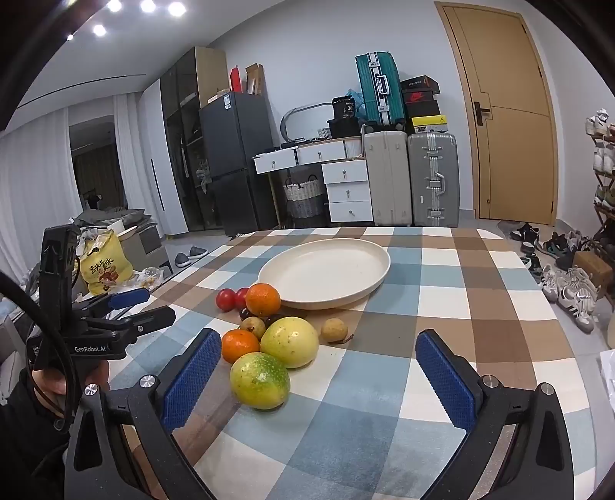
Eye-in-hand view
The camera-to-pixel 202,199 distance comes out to 2.9 meters.
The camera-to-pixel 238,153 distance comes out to 2.2 meters.
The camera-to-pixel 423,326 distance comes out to 0.3 meters.
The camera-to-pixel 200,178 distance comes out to 2.8 meters.
